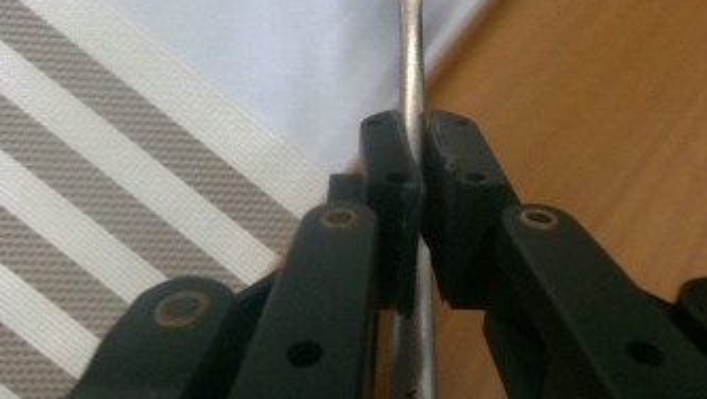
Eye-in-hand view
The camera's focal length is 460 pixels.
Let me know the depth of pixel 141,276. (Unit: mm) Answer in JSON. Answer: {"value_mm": 127}
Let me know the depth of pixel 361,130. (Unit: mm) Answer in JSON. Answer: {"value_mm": 101}
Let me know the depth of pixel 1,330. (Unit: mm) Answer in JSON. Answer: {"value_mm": 124}
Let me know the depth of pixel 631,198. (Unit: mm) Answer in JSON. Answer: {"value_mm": 130}
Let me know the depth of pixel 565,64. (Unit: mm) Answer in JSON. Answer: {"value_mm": 134}
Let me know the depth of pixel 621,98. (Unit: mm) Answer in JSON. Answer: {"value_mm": 133}
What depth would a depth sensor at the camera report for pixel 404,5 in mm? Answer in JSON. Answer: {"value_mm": 112}
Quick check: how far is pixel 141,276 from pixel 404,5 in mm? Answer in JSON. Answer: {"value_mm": 99}
